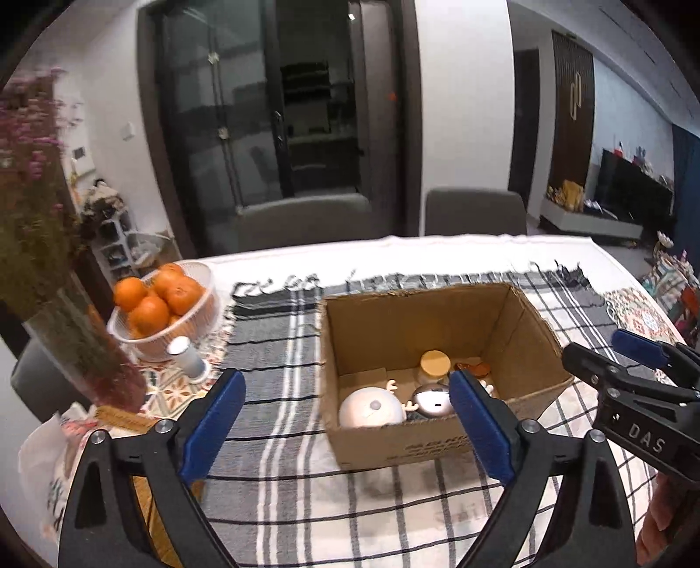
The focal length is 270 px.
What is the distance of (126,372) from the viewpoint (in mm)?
322

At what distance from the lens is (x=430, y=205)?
71.6 cm

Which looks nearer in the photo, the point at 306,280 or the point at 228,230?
the point at 306,280

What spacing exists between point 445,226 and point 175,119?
1.61m

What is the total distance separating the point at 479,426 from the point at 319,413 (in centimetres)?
29.0

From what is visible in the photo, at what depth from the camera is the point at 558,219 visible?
1960mm

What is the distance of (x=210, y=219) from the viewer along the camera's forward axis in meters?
1.56

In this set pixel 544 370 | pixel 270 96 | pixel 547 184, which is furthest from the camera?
pixel 547 184

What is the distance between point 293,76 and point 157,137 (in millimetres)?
1021

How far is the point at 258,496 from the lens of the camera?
24.4 centimetres

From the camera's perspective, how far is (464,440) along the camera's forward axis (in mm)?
224

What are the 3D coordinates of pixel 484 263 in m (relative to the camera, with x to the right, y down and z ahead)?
(0.331, -0.080, 0.584)

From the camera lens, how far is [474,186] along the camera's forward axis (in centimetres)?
139.1

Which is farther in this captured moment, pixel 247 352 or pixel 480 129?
pixel 480 129

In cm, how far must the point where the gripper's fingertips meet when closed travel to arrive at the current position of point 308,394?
25.8

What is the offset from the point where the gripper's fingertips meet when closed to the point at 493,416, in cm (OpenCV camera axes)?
(5.1, 0.7, -5.4)

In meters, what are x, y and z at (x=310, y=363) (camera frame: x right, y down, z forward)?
(-0.055, 0.102, 0.403)

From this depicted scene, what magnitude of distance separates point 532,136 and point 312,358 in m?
3.28

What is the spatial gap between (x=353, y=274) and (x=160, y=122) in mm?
1581

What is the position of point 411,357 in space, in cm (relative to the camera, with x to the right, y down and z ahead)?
(8.9, 8.3, 35.7)

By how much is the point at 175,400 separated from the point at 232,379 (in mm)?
365

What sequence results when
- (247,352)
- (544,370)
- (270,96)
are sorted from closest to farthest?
(544,370) → (247,352) → (270,96)

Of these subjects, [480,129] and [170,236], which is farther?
[170,236]

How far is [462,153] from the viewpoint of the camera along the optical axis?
126.3 centimetres

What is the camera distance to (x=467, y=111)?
110.1 cm

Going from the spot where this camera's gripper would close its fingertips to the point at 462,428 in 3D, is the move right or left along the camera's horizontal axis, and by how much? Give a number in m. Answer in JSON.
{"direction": "right", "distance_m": 0.099}

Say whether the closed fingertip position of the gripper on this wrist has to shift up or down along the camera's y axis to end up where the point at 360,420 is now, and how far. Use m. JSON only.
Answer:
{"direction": "down", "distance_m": 0.093}
